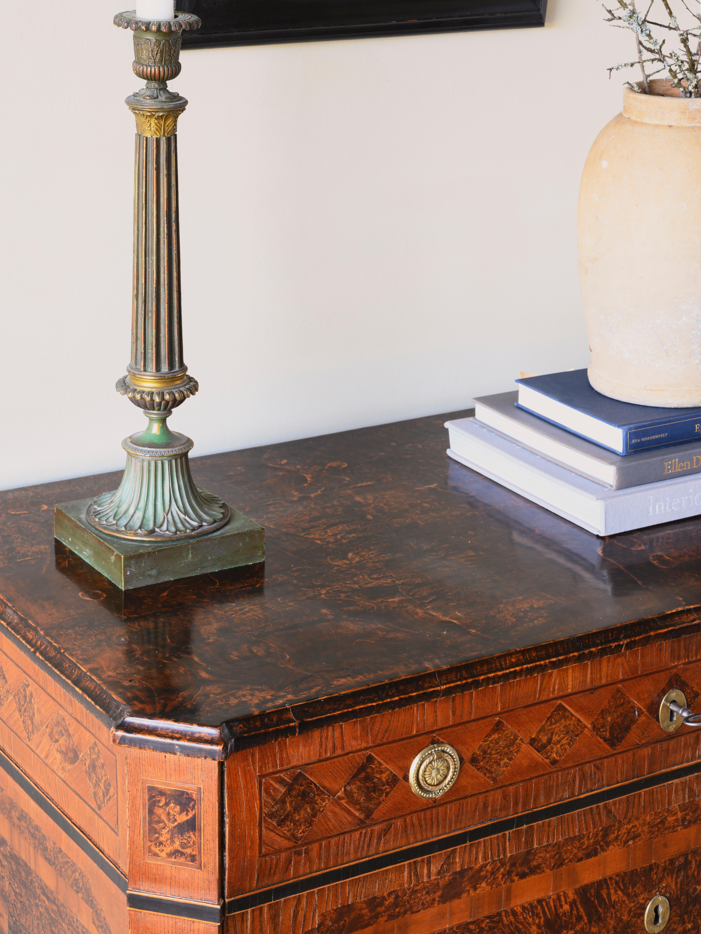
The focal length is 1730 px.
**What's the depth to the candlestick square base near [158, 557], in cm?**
About 109.2 cm from the camera.

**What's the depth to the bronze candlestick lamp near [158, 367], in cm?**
About 109.4 cm from the camera.

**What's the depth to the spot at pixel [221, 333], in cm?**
About 134.0 cm from the camera.

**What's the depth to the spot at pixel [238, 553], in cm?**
About 112.5 cm from the camera.

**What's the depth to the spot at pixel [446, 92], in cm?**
About 137.7 cm from the camera.

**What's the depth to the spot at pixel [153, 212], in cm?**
About 106.9 cm from the camera.

